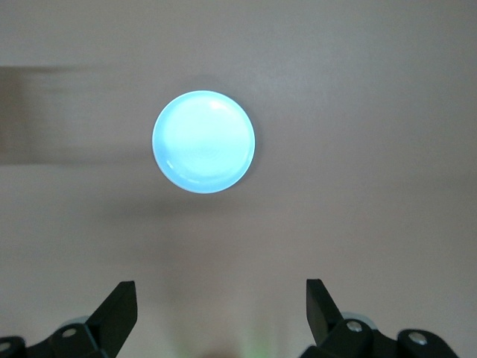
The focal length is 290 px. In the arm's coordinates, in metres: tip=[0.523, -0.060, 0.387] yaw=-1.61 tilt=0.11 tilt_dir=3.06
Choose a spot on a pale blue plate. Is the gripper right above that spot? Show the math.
Pale blue plate: at (203, 133)
Going straight down, the gripper lands at: (233, 164)
Error right in the picture ≈ -0.054 m
Error up in the picture ≈ 0.059 m
Picture right, in the arm's axes = (cos(yaw), sin(yaw)) = (cos(-1.61), sin(-1.61)) = (-0.039, -0.999)
Picture up, in the arm's axes = (-sin(yaw), cos(yaw)) = (0.999, -0.039)
Move = error right · picture right + error up · picture up = -0.054 · (-0.039, -0.999) + 0.059 · (0.999, -0.039) = (0.061, 0.052) m
Goal = tip + move = (0.523, -0.060) + (0.061, 0.052) = (0.584, -0.008) m
Distance to move = √(0.061² + 0.052²) = 0.080 m
Lined up (within 0.02 m)? 0.080 ≥ 0.02, so no
